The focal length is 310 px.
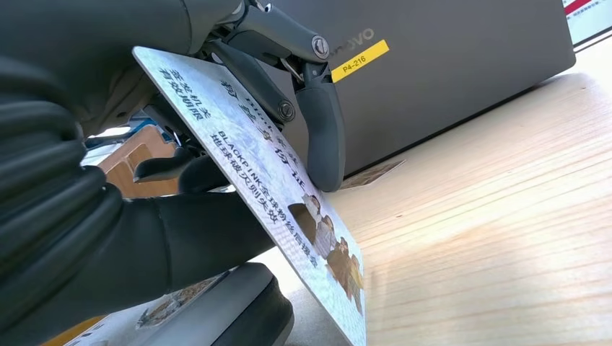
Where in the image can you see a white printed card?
(274,195)

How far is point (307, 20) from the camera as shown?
30.9 cm
